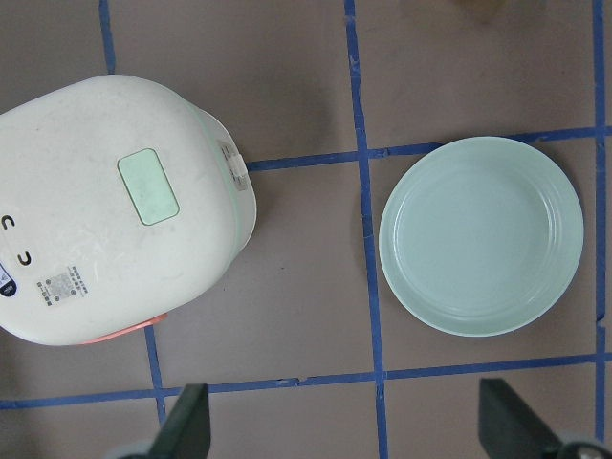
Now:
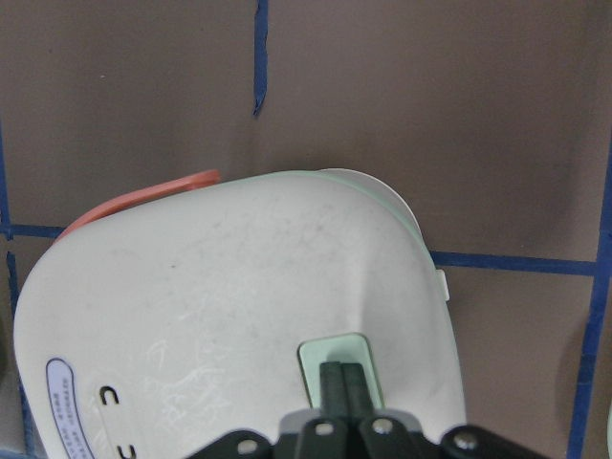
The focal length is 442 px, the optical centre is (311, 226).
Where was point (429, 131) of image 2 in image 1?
[235, 77]
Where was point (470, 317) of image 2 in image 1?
[287, 205]
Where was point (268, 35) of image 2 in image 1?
[110, 21]
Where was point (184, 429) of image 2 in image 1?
[58, 230]
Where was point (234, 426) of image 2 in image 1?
[87, 220]
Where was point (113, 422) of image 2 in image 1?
[12, 239]
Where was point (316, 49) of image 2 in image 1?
[146, 28]
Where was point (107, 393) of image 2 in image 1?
[6, 220]
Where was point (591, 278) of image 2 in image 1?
[356, 162]
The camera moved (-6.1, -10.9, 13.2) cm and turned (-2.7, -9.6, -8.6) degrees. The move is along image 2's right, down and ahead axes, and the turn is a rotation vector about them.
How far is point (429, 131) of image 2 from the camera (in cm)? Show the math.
Match in image 1: (235, 77)
Lens distortion: small
Corrected for the turn = (235, 77) rotated by (2.7, 9.6, 8.6) degrees = (334, 51)
Shift in x = 334 - 429 = -95 px
Pixels from centre = 334 - 311 = 23 px
Depth = (focal length * move right - pixels from centre * move ahead) / shift = (442 * (-6.1) - 23 * 13.2) / (-95) = (-2696.2 - 303.6) / (-95) = -2999.8 / (-95) = 31.6 cm
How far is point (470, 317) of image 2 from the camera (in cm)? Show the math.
Match in image 1: (287, 205)
Lens distortion: small
Corrected for the turn = (287, 205) rotated by (2.7, 9.6, 8.6) degrees = (366, 186)
Shift in y = 186 - 317 = -131 px
Pixels from centre = 186 - 226 = -40 px
Depth = (focal length * move down - pixels from centre * move ahead) / shift = (442 * (-10.9) - (-40) * 13.2) / (-131) = (-4817.8 - (-528)) / (-131) = -4289.8 / (-131) = 32.7 cm
